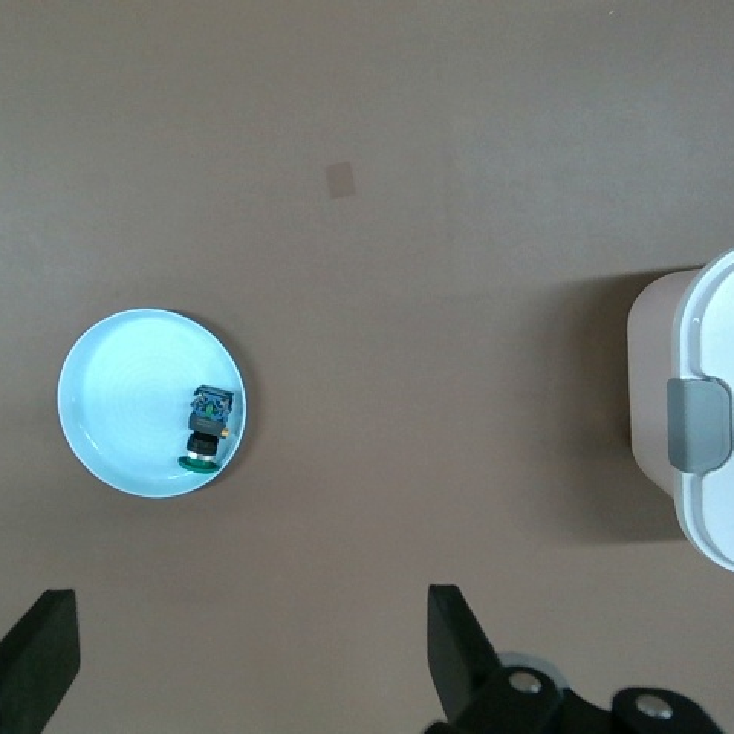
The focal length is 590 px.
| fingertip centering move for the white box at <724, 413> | right: 12 in / up: 1 in |
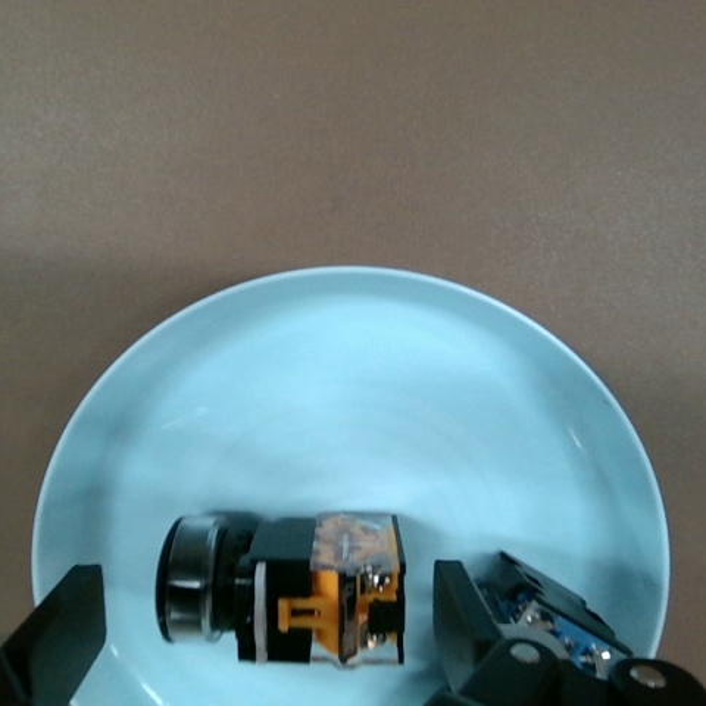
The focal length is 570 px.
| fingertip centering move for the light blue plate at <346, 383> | right: 1 in / up: 2 in |
